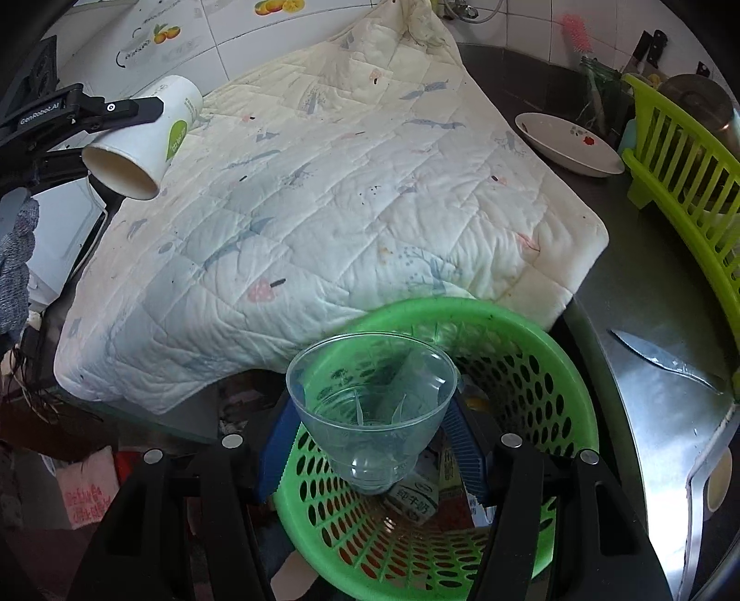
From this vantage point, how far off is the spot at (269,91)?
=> 422 millimeters
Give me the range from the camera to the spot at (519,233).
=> 222 millimeters
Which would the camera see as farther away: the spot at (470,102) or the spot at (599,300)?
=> The spot at (470,102)
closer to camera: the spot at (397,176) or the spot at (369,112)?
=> The spot at (397,176)
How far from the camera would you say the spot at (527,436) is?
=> 262 millimeters
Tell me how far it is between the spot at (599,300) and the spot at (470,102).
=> 361 millimeters
